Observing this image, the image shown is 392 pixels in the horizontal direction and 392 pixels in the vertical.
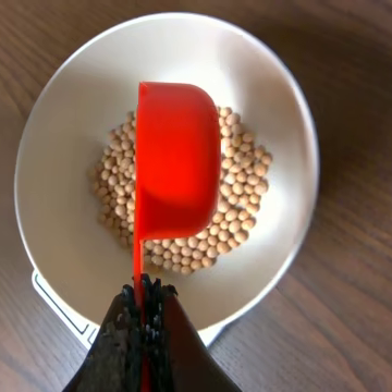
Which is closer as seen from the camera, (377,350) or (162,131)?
(162,131)

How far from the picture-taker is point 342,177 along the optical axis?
0.249 metres

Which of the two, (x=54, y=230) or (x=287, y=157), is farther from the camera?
(x=54, y=230)

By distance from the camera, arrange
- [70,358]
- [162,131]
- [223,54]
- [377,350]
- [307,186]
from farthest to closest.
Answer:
[70,358] > [377,350] > [223,54] > [307,186] > [162,131]

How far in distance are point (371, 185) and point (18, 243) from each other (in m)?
0.298

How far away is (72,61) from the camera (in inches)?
7.61

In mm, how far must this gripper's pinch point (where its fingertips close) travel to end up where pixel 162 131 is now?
54

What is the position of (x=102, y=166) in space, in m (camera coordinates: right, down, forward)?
(-0.067, -0.022, 0.247)

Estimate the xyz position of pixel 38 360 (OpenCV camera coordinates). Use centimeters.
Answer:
(-14.4, 15.2, 30.7)

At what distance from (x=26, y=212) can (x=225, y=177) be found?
12.5cm

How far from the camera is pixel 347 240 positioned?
246 millimetres

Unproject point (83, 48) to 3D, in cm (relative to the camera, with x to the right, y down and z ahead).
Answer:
(-6.3, -8.3, 19.0)

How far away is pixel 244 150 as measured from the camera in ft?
0.732

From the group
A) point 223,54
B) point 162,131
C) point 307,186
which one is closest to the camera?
point 162,131

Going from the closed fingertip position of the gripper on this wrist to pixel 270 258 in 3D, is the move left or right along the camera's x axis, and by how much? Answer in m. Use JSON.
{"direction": "right", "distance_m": 0.051}

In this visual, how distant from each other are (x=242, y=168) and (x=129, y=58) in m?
0.093

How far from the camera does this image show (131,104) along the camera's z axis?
236 millimetres

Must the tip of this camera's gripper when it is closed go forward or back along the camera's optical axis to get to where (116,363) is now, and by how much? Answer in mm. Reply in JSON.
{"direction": "back", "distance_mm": 30}

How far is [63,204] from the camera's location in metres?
0.226

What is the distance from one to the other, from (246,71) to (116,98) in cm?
8.7

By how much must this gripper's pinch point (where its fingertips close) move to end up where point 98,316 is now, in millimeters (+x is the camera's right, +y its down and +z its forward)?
(-36, 31, 94)

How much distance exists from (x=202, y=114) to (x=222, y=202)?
0.393ft

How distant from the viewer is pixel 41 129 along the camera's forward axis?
0.206 meters

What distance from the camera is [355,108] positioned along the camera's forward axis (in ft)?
0.822

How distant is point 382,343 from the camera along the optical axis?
236mm

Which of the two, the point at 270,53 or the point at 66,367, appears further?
the point at 66,367

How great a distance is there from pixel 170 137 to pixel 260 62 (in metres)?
0.091
